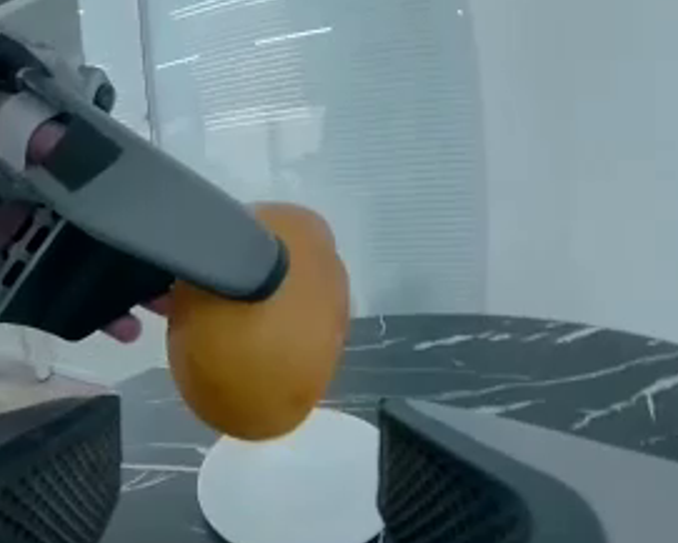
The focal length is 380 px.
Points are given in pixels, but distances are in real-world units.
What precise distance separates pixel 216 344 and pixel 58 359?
217.1 centimetres

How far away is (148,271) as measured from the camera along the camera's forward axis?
0.12m

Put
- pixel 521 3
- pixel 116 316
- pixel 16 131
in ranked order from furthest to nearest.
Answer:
pixel 521 3
pixel 116 316
pixel 16 131

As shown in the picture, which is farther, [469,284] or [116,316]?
[469,284]

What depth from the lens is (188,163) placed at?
3.996 feet

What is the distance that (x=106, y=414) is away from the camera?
0.06 metres

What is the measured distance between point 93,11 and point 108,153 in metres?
1.67

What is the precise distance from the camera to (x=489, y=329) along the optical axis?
1.689 feet

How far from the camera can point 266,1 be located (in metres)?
1.01

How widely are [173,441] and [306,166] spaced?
97.2 cm

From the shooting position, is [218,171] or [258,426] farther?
[218,171]

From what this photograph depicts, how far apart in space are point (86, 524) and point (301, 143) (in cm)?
117.7

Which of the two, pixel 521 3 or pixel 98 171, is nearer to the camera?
pixel 98 171

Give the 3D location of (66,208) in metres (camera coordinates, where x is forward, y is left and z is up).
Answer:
(0.095, 0.083, 0.017)

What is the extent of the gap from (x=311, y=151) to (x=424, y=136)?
345mm

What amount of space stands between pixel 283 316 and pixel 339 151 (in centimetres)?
107.1

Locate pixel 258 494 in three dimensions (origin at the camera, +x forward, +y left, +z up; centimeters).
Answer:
(25.9, 5.2, -16.5)

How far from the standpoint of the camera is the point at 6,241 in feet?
0.35

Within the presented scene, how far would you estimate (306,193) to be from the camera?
3.885 feet

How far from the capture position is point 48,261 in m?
0.11

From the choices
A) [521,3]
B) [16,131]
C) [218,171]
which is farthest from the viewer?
[218,171]

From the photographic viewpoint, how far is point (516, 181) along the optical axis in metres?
1.05

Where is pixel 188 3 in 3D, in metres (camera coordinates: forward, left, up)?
(1.045, 0.494, 0.937)
